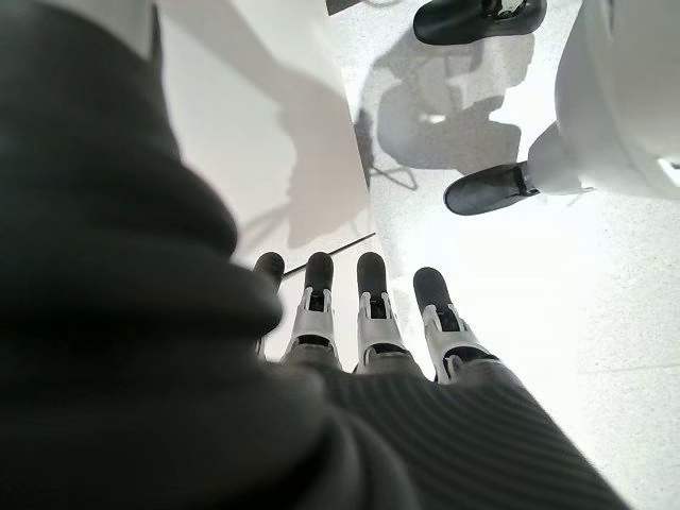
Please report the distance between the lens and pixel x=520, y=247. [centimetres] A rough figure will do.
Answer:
51
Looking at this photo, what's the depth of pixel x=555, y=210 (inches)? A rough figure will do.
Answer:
19
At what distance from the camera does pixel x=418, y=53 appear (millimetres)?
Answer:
518
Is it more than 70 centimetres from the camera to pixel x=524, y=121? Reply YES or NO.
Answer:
NO
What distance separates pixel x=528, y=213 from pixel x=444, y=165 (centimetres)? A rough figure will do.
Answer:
15
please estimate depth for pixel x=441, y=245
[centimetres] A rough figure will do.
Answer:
55
